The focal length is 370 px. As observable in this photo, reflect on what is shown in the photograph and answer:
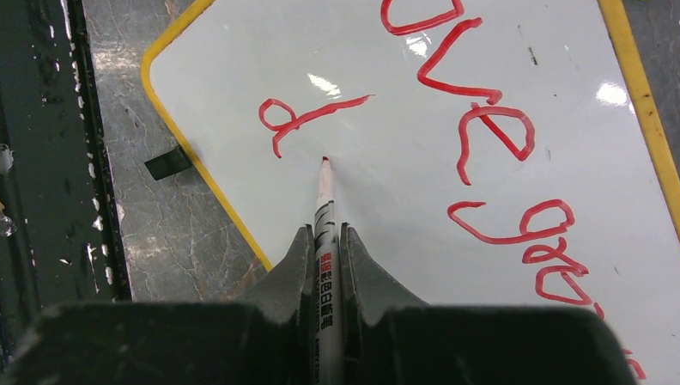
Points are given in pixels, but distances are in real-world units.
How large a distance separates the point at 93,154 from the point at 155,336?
0.240 meters

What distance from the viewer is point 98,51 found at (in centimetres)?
22.3

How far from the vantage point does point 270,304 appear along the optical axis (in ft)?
0.238

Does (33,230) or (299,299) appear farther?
(33,230)

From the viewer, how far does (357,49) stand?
16.8 cm

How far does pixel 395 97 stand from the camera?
17.1cm

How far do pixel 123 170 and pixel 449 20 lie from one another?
0.678 feet

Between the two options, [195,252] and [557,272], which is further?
[195,252]

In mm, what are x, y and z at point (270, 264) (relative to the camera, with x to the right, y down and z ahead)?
(-45, 46, 240)

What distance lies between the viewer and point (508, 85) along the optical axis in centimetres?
15.4

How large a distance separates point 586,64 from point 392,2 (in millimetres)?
80

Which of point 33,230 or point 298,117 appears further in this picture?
point 33,230

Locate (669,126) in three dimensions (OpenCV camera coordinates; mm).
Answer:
(355, -71, 401)

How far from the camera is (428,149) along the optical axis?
0.575 ft

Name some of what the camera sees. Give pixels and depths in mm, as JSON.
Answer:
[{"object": "red marker", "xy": [324, 200], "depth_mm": 162}, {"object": "whiteboard", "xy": [230, 63], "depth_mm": 191}]

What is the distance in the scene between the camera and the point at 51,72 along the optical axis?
0.708 ft

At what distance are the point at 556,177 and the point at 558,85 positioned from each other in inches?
1.53

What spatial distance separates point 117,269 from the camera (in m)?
0.235
